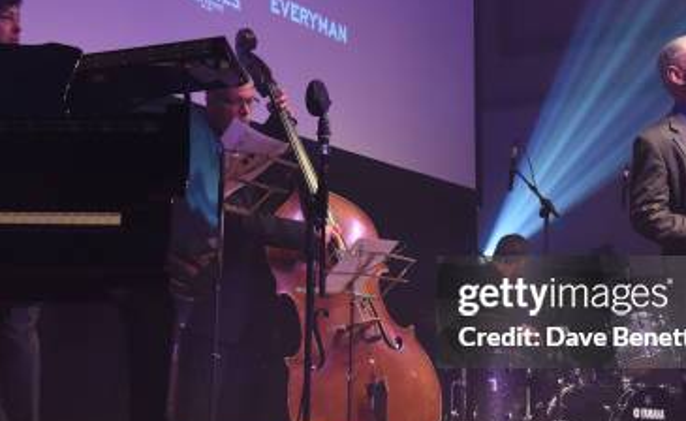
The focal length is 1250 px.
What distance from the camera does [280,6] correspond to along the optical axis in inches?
247

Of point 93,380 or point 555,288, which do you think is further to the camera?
point 555,288

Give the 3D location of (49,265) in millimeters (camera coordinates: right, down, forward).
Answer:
(-669, 127, 2856)

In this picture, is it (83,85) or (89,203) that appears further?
(83,85)

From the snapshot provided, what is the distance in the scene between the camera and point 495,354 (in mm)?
6607

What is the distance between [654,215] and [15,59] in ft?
7.57

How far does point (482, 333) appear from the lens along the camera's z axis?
6.67m

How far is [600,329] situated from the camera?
259 inches

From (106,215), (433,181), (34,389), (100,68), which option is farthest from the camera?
(433,181)

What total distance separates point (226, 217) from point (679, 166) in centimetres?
169

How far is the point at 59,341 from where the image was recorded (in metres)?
4.78

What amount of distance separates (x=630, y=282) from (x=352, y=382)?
209 cm

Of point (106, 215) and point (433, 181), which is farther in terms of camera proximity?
point (433, 181)

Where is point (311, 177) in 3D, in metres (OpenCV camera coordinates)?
(-0.13, -0.13, 4.97)

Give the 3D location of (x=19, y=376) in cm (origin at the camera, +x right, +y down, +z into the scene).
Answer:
(-106, 55, 411)

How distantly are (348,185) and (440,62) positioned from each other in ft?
4.15

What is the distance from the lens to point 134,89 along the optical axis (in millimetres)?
3637

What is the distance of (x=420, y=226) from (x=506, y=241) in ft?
2.99

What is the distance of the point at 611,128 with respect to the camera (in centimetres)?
859

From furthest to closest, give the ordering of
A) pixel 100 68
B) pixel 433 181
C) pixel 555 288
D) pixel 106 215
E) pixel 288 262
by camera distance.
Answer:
pixel 433 181, pixel 555 288, pixel 288 262, pixel 100 68, pixel 106 215

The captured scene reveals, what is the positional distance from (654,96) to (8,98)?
5825mm

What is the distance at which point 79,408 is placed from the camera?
15.6ft

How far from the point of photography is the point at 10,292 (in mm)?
3121
